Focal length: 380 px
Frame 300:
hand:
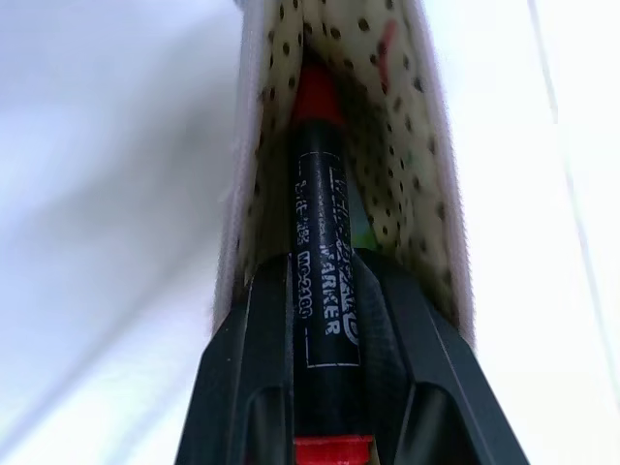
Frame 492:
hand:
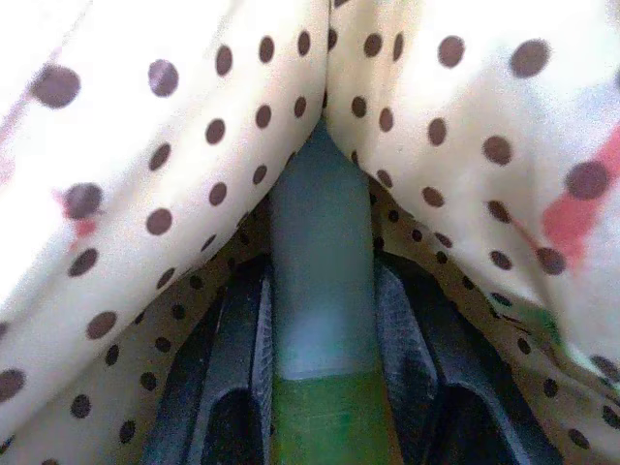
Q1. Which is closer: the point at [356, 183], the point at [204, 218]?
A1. That's the point at [204, 218].

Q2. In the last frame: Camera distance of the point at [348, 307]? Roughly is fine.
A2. Looks like 9 centimetres.

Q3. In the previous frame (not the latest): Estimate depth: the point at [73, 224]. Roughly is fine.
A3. Its depth is about 17 centimetres.

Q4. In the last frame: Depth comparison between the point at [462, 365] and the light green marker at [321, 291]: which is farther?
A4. the light green marker at [321, 291]

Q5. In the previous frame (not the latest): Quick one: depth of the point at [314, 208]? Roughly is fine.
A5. I'd say 9 centimetres.

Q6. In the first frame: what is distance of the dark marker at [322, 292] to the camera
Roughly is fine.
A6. It's roughly 8 centimetres from the lens.

